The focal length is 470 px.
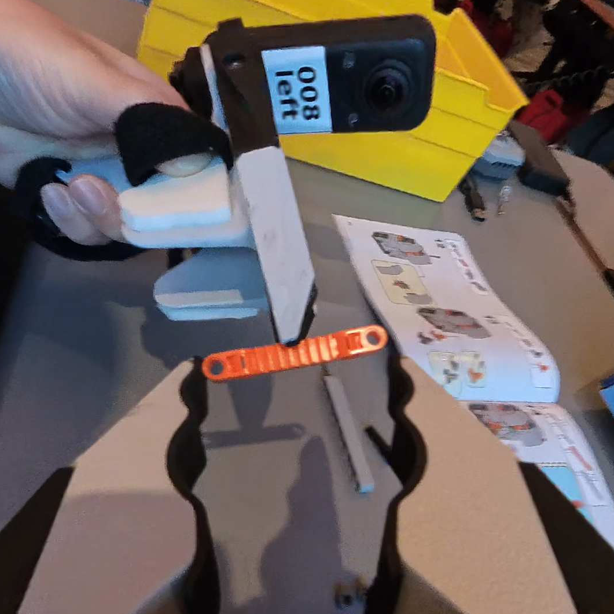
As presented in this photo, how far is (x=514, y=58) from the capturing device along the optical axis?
398.4 cm

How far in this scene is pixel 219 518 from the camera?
7.52 inches

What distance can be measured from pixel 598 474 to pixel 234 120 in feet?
0.948

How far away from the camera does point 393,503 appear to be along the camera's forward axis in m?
0.077

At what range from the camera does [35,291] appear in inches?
9.77

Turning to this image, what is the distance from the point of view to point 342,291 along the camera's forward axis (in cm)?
33.5

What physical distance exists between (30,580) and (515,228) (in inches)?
20.47

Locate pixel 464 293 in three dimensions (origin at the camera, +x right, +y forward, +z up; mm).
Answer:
(125, 381, 5)

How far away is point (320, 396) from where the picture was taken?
0.261 m

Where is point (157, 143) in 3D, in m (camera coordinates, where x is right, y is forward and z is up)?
(-0.049, 0.168, 0.050)

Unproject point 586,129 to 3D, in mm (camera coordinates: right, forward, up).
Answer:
(1332, 2452, 787)

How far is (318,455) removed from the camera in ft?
0.759

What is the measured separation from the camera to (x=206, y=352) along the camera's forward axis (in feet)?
0.841

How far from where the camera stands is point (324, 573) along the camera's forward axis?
187mm
